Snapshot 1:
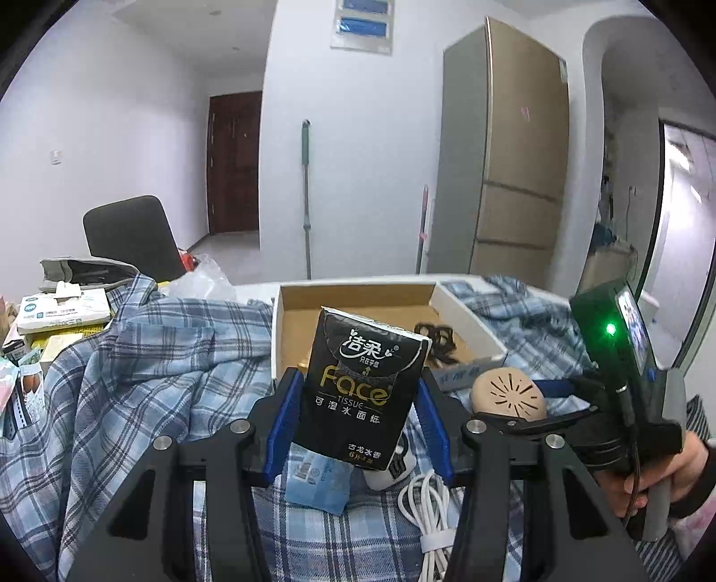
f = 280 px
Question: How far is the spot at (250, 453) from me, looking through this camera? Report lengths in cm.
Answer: 6.8 cm

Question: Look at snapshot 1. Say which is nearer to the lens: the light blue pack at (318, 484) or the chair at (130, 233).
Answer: the light blue pack

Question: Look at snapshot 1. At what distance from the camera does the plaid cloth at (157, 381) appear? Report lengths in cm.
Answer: 21.4 cm

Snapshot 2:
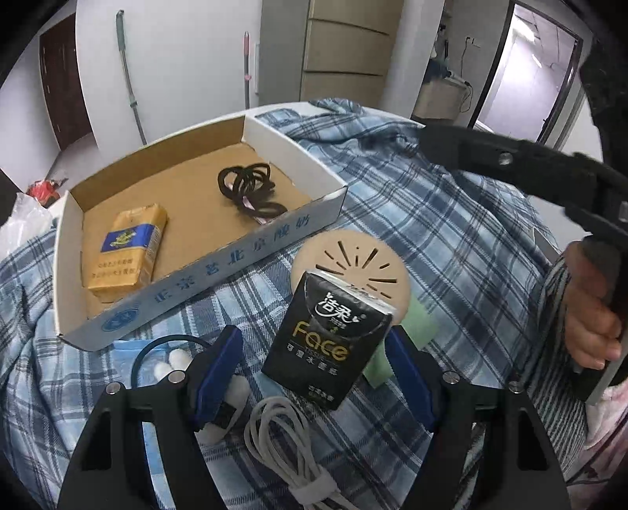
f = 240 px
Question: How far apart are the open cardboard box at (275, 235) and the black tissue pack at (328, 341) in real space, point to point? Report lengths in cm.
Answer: 8.6 cm

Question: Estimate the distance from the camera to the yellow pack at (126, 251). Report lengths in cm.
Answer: 14.1 cm

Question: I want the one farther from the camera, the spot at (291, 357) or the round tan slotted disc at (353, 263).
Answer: the round tan slotted disc at (353, 263)

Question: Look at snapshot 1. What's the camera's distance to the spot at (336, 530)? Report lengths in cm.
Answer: 13.6 cm

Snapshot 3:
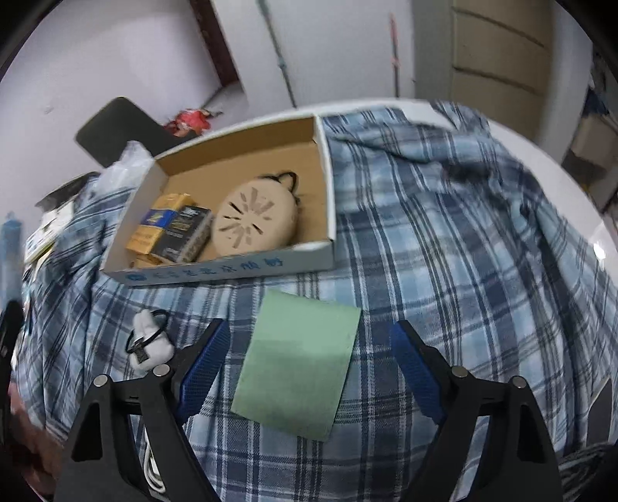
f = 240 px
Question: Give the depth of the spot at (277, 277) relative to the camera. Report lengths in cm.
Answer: 18.8 cm

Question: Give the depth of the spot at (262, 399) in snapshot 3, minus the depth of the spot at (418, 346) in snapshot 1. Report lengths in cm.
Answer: 2.3 cm

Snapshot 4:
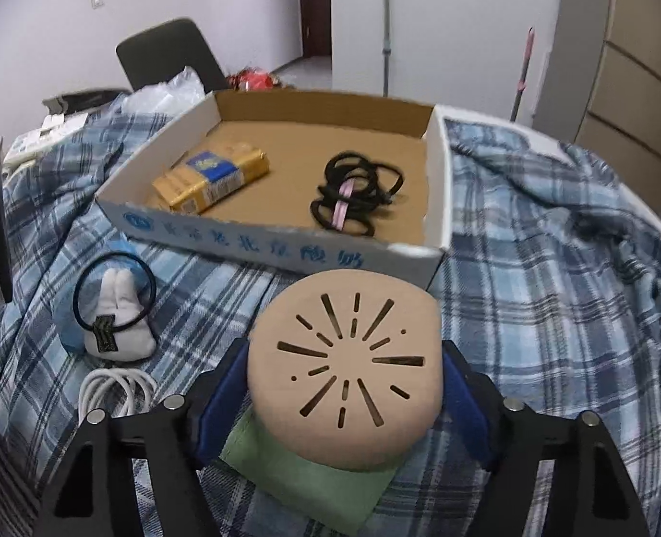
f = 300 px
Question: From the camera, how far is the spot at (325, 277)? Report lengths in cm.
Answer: 12.2 cm

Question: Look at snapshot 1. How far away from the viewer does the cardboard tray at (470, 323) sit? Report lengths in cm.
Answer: 33.2 cm

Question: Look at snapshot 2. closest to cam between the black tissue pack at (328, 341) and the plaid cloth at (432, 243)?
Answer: the black tissue pack

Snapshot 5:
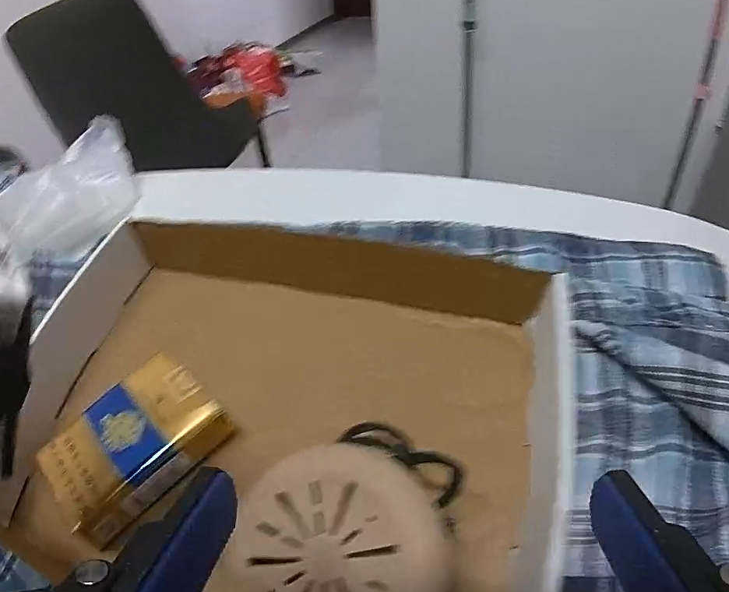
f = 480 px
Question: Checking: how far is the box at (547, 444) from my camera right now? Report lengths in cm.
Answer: 15.9 cm

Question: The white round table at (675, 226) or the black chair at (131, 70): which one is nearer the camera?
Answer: the white round table

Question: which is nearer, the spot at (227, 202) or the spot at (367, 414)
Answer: the spot at (367, 414)

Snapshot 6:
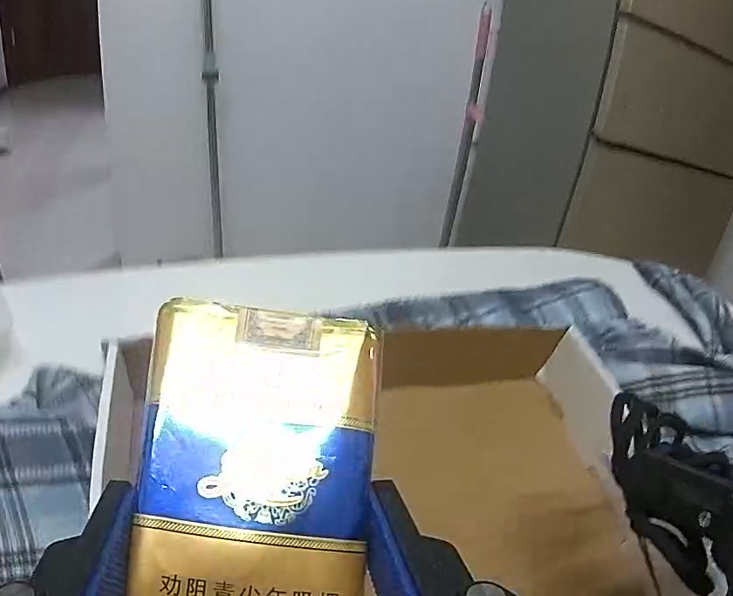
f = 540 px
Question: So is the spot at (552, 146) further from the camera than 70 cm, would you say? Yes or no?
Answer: yes

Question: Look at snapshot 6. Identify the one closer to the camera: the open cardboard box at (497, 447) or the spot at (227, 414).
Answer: the spot at (227, 414)

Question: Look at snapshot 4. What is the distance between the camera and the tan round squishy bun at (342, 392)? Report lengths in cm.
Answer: 9.7 cm

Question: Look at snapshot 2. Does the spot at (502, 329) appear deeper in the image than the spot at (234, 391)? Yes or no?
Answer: yes

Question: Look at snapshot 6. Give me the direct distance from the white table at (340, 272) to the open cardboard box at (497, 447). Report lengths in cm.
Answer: 16.7 cm

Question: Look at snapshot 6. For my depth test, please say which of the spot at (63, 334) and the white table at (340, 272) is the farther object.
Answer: the white table at (340, 272)

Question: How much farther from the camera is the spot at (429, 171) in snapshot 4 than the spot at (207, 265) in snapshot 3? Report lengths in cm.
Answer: 4.9 cm

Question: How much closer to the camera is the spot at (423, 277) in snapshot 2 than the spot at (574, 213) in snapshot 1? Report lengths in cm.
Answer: 96.2 cm

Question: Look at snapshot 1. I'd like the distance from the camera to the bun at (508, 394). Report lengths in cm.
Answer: 21.2 cm

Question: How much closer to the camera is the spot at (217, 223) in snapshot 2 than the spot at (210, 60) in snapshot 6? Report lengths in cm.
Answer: 89.3 cm

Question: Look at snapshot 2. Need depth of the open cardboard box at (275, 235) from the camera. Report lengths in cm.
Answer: 16.6 cm

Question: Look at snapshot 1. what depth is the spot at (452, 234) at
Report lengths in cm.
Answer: 127.2 cm

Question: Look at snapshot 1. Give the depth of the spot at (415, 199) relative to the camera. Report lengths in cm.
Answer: 141.1 cm

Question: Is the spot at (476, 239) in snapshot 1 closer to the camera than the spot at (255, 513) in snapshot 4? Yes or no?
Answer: no

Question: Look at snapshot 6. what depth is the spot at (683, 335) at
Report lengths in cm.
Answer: 40.1 cm

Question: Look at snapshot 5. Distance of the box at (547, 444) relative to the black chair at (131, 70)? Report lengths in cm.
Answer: 91.6 cm

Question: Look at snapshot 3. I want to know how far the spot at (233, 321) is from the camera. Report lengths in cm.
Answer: 17.4 cm

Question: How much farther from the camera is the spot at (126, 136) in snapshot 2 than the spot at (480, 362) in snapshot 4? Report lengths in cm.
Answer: 68.1 cm

